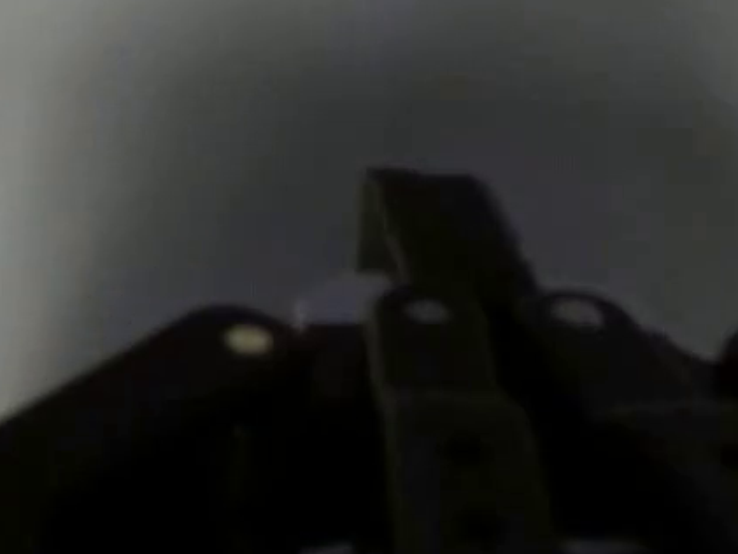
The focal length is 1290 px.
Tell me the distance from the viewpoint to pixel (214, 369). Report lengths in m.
0.121m.
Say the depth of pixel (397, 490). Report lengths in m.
0.100m.
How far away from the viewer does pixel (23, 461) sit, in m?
0.106m.
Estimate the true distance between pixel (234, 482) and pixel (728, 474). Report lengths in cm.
4.4cm.
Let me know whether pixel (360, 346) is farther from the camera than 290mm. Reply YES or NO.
NO.
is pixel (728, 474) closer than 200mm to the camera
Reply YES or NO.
YES.
